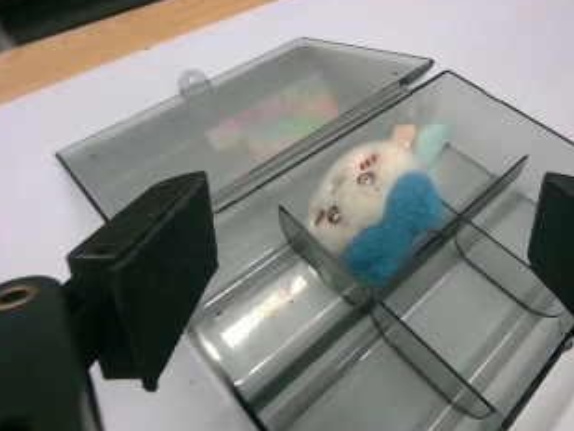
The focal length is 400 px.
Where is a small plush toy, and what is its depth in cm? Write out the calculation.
Position in the image: (374, 203)
Edges: (347, 154), (429, 229)
Apparent span = √((429 − 347)² + (229 − 154)²) = 111 px
True span ≈ 5.0 cm
Depth = focal length × true span / apparent span = 400 × 5.0 / 111 = 18.0 cm
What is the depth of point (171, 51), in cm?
30.1
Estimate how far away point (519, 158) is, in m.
0.219
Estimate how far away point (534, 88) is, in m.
0.293
